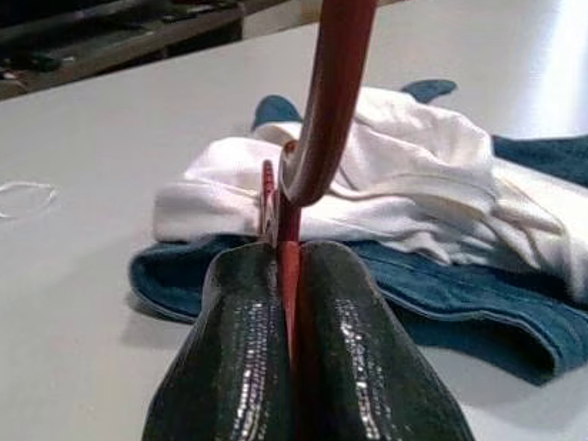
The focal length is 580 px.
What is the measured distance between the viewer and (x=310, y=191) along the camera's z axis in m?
0.078

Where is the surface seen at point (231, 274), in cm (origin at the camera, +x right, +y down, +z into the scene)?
(-0.9, 0.7, 7.9)

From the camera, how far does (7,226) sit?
0.383 m

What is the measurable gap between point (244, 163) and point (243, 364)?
0.243m

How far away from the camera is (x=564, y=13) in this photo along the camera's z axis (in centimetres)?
96.6

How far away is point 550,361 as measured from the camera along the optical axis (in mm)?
272

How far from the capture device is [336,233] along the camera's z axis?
0.900 feet

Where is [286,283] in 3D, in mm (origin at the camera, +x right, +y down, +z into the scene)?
(-1, 9, 87)

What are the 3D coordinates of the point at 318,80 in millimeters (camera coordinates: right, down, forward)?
(3, -16, 65)

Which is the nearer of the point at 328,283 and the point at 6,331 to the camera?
the point at 328,283

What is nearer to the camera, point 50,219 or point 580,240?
point 580,240

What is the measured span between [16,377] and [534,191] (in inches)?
10.48

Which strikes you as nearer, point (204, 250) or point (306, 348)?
point (306, 348)

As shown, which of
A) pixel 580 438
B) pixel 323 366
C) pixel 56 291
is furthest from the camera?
pixel 56 291

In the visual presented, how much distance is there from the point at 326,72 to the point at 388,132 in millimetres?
269

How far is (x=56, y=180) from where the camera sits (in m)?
0.444

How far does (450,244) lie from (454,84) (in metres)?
0.373

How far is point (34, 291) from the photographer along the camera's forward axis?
31.9 centimetres

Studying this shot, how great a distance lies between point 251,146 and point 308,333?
0.790 feet

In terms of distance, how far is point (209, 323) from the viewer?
7.0 cm

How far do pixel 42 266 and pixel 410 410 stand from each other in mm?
326

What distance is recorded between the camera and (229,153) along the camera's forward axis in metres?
0.302

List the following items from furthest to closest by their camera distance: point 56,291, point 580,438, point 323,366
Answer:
point 56,291 > point 580,438 > point 323,366
